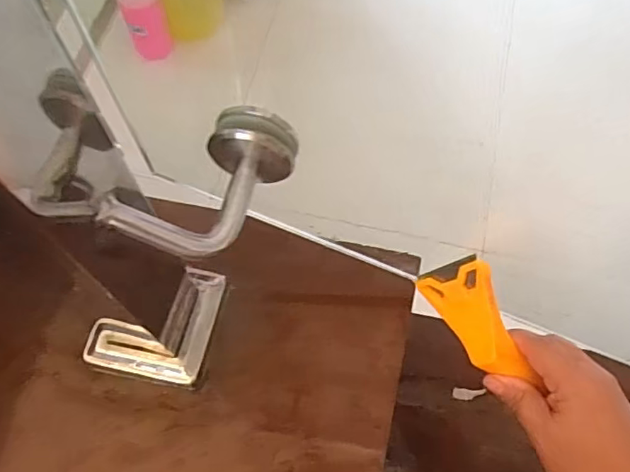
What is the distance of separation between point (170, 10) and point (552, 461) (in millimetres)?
1322

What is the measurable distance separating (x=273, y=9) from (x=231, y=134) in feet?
4.599

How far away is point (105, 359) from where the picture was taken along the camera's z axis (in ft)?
1.230

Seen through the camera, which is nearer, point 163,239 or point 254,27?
point 163,239

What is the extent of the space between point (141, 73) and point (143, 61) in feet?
0.088

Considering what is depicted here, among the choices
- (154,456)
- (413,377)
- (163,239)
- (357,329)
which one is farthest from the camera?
(413,377)

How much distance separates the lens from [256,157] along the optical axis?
26.9cm

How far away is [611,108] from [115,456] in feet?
5.412

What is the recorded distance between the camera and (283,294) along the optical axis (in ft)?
1.345

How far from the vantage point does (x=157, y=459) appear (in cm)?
35.8

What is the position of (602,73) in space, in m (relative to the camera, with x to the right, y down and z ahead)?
(0.856, -0.480, 1.639)

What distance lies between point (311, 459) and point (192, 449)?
0.263 ft

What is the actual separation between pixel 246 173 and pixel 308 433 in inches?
7.65

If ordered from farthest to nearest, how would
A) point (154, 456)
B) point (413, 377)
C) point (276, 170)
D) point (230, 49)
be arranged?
point (230, 49), point (413, 377), point (154, 456), point (276, 170)

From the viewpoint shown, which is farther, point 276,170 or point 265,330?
point 265,330

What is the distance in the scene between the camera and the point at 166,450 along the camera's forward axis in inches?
14.17

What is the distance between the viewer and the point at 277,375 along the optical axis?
38.8 centimetres

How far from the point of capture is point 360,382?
1.242ft

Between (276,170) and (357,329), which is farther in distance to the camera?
(357,329)

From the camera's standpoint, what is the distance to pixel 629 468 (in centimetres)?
28.4

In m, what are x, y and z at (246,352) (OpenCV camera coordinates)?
(-0.049, 0.086, 0.393)

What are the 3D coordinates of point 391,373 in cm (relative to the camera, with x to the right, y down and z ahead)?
(5.5, 9.8, 37.9)

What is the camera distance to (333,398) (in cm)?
37.7
